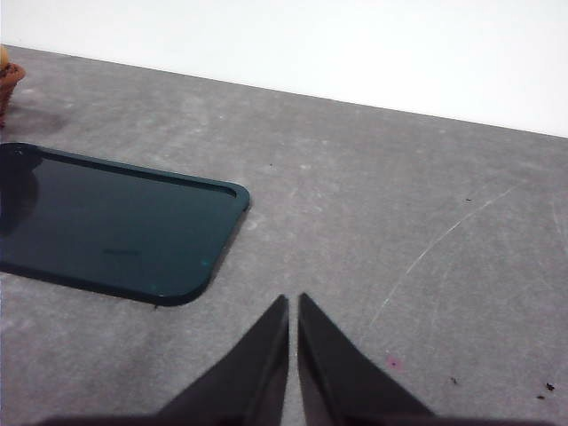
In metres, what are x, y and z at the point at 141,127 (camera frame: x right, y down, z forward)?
(-0.189, -0.107, 0.507)

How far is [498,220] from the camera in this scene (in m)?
0.42

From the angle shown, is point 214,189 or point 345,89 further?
point 345,89

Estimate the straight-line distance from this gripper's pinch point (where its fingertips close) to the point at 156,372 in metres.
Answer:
0.14

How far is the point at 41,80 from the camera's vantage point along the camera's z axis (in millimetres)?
605

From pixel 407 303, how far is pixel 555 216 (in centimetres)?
25.1

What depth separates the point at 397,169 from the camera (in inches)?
19.47

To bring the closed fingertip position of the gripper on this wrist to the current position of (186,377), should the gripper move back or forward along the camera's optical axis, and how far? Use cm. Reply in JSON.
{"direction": "forward", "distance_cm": 10.4}

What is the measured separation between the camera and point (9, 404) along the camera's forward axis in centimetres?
20.2

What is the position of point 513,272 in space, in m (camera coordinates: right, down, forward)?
(0.191, 0.052, 0.346)

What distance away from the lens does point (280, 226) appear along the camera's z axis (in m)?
0.36

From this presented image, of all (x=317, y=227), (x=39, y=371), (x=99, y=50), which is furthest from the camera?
(x=99, y=50)

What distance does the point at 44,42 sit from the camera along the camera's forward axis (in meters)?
0.73

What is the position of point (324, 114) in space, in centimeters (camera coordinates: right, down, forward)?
(5.3, -15.5, 63.4)

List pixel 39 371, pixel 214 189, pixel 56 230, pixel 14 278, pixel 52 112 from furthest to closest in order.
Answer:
pixel 52 112
pixel 214 189
pixel 56 230
pixel 14 278
pixel 39 371

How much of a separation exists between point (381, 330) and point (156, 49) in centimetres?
63.5

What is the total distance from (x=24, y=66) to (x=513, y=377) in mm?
779

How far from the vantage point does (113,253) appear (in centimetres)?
30.1

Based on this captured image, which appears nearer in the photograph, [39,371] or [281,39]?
[39,371]

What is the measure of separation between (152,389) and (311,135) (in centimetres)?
40.6

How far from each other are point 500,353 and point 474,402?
49 millimetres

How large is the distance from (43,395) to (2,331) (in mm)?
57

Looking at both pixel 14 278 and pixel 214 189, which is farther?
pixel 214 189

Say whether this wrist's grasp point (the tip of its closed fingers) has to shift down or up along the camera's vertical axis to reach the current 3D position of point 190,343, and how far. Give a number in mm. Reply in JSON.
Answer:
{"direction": "down", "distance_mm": 51}

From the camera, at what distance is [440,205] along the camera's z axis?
16.94 inches

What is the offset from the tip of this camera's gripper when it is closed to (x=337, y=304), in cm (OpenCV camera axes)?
(3.3, 3.7, 16.4)

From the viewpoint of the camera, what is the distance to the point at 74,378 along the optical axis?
219 mm
